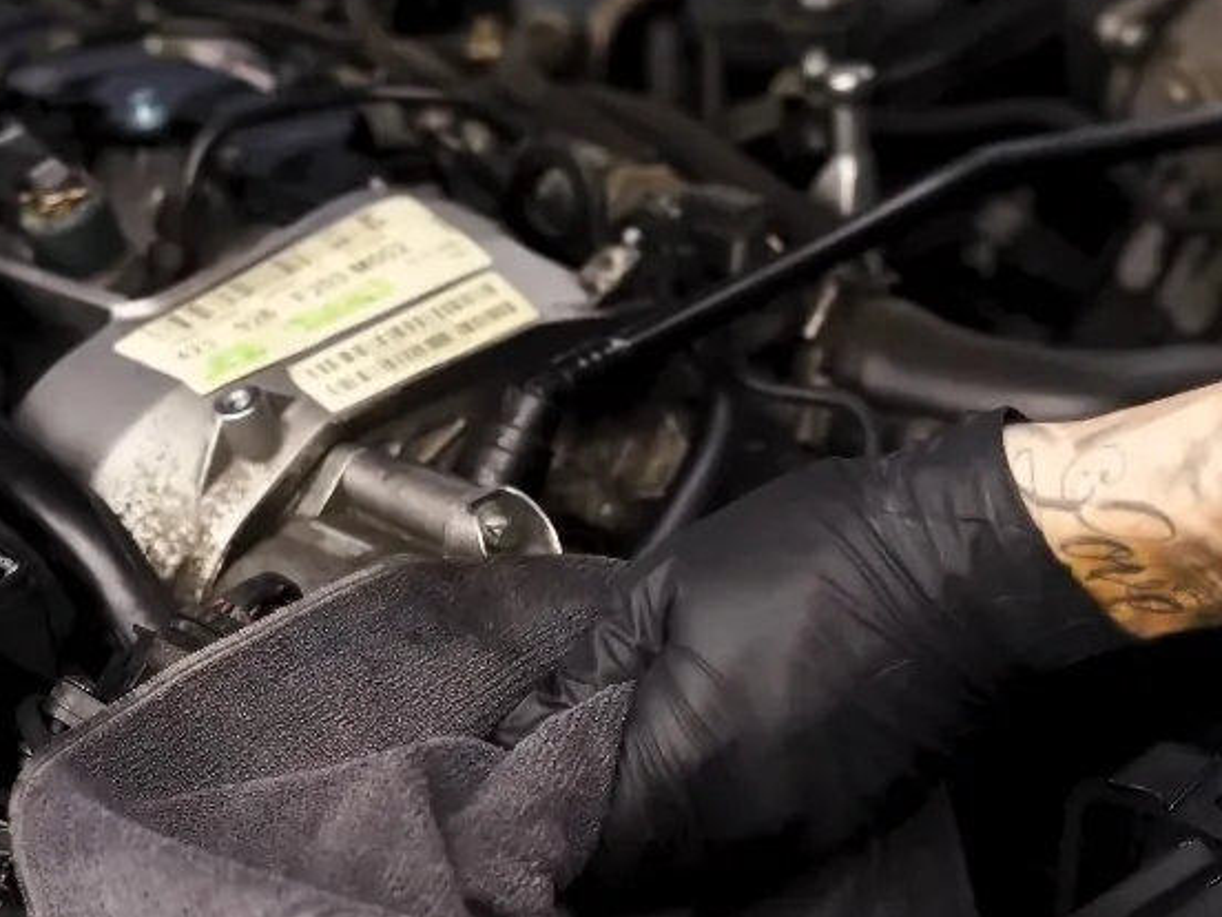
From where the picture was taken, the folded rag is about seventy-eight centimetres away.
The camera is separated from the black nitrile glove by eighty-one centimetres.
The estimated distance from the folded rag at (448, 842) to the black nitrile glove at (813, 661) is twelve centimetres.
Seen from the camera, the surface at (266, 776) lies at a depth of eighty-one centimetres.
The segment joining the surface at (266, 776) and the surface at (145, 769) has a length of four centimetres.
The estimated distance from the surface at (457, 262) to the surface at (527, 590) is eighteen centimetres.
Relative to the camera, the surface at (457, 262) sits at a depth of one hundred centimetres.
